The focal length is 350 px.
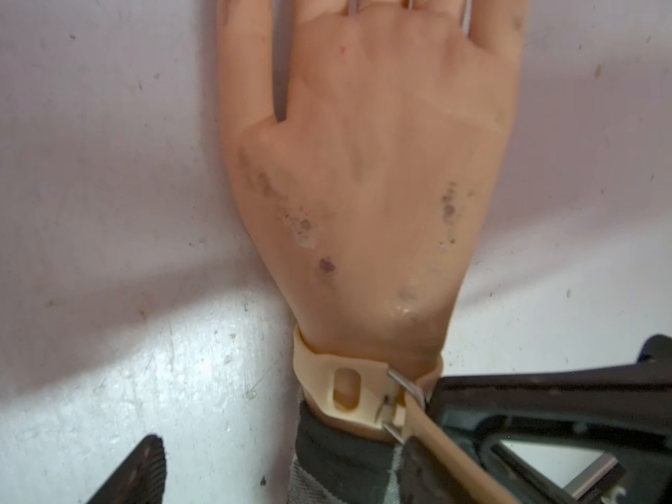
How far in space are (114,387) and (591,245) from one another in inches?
12.30

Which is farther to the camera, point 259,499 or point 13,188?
point 259,499

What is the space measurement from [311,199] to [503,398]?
0.072 m

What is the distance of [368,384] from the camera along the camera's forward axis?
0.405 ft

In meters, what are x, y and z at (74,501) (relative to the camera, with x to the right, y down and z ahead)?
(-0.089, 0.080, 0.106)

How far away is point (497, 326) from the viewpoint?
0.234 metres

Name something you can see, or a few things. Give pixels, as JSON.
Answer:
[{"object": "buckle", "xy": [398, 400]}]

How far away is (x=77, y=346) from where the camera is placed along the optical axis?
0.322ft

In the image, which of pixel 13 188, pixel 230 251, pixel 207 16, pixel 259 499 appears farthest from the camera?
pixel 259 499

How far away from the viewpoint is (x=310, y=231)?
0.359 ft

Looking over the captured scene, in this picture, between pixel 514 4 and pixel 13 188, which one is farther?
pixel 514 4

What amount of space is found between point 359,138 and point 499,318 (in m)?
0.170

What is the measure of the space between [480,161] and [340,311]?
2.35 inches

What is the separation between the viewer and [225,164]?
0.370 ft

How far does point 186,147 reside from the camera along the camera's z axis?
10.5 cm

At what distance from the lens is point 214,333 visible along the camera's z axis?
126 mm

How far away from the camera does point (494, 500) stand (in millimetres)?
69

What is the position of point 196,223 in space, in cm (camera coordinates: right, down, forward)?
(-4.7, -0.9, 11.2)
